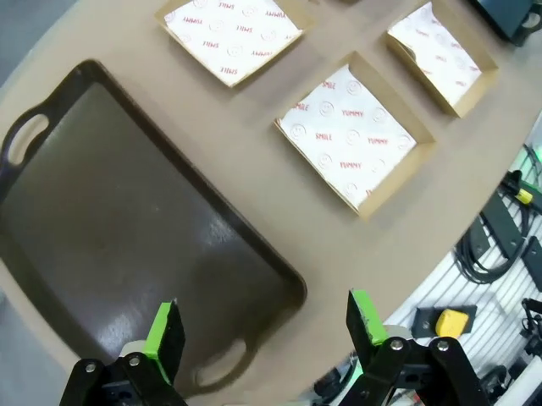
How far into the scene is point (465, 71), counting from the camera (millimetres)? ~341 mm.
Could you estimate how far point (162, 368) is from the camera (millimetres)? ~98 mm.
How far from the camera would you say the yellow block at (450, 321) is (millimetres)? ~472 mm.
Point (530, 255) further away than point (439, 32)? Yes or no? Yes.
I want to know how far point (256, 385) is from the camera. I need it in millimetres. ~342 mm.
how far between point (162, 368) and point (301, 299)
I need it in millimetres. ~232 mm.
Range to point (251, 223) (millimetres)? ~335 mm.
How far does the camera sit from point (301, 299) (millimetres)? ~314 mm.
